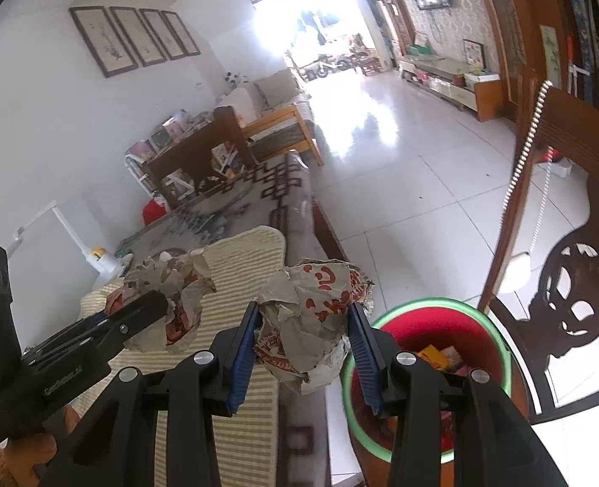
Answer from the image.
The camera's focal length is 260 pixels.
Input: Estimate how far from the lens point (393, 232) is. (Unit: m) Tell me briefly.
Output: 1.35m or so.
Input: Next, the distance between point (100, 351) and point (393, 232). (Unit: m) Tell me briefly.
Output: ~1.41m
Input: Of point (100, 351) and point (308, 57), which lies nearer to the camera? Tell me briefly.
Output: Point (100, 351) is closer to the camera.
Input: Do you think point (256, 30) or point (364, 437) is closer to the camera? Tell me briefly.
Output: Point (364, 437), by the look of it.
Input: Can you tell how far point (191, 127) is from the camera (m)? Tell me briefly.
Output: Depth: 1.68m.
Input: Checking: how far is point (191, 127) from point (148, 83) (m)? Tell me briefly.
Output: roughly 0.53m
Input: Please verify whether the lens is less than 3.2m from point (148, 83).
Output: Yes.
